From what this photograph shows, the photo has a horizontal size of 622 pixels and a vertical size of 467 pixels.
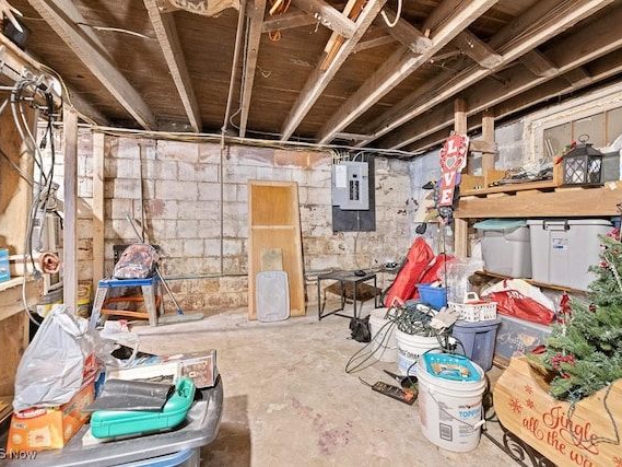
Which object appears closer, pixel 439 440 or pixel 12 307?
pixel 12 307

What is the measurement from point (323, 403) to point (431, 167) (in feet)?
11.1

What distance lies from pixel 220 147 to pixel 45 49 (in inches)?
71.4

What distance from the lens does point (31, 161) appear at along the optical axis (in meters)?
1.33

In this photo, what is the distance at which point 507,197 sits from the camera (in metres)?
2.16

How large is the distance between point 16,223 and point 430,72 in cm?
280

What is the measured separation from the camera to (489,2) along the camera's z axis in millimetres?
1282

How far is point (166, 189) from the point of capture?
3.65 m

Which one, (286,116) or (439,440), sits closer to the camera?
(439,440)

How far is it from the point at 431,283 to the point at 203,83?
107 inches

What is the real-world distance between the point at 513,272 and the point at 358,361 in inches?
56.7

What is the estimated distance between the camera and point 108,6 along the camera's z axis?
1660 mm

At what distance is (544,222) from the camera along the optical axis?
75.8 inches

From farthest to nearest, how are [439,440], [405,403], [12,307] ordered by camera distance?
[405,403]
[439,440]
[12,307]

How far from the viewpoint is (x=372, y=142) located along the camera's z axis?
4.22m

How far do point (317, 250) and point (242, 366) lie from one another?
209cm

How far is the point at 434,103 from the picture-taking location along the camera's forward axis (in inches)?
97.5

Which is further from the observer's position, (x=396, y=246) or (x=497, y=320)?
(x=396, y=246)

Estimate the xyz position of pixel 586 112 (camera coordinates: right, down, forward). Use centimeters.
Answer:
(223, -98, 218)

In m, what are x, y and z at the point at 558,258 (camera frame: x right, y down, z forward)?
(1.68, 0.17, 1.85)

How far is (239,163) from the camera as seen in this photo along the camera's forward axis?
3.84 m

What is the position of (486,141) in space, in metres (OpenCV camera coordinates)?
(1.76, -0.91, 2.74)

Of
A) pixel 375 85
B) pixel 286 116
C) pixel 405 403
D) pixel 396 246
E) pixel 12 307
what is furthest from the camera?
pixel 396 246
